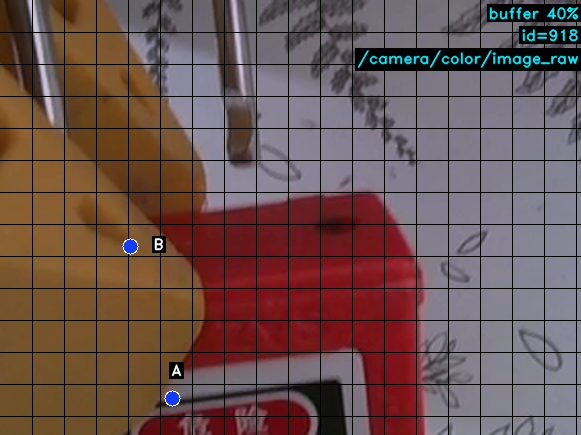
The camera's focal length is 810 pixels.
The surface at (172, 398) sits 7.4 centimetres from the camera.
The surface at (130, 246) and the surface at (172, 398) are 2.0 centimetres apart.
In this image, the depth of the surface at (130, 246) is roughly 6.1 centimetres.
